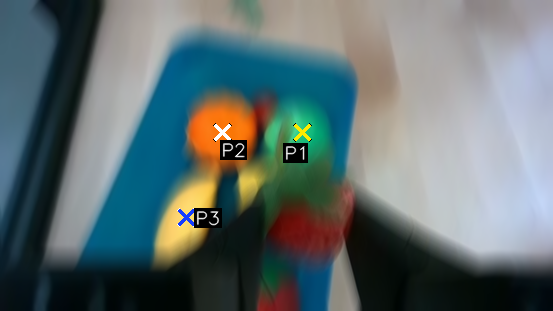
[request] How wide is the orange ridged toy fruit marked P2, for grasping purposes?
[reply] 4.9 centimeters
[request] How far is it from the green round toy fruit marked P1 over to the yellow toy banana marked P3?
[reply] 9.4 centimeters
